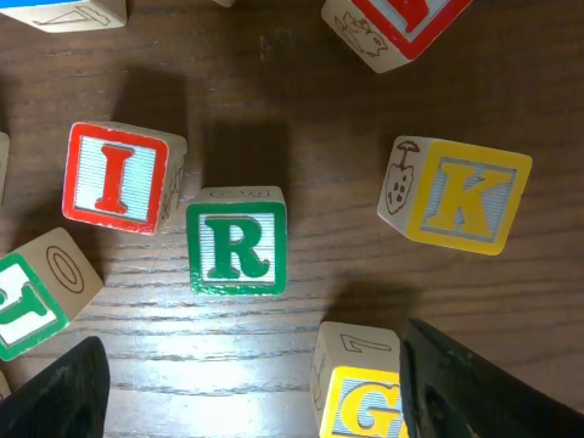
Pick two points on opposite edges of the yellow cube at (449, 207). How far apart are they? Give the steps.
Real span ≈ 3.0 cm
Opposite edges: (442, 246), (463, 143)
Span in pixels = √((463 − 442)² + (246 − 143)²) = 105 px
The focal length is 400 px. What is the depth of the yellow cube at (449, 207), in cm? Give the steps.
Depth = focal length × real span ÷ span in pixels = 400 × 3.0 ÷ 105 = 11.4 cm
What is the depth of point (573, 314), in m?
0.152
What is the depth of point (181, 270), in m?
0.155
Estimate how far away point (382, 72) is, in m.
0.129
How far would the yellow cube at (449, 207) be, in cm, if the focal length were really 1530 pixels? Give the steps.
Depth = focal length × real span ÷ span in pixels = 1530 × 3.0 ÷ 105 = 43.7 cm
